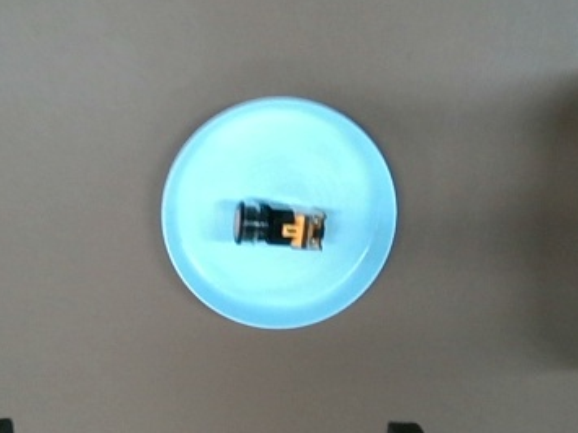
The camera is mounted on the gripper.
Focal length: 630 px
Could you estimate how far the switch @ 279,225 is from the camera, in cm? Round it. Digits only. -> 48
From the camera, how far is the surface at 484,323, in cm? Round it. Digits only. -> 56
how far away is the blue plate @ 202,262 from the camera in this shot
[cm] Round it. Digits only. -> 52
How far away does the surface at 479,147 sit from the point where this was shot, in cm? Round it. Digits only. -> 53
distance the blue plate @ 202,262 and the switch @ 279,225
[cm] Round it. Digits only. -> 8
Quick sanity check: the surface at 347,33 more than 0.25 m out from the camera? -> Yes.
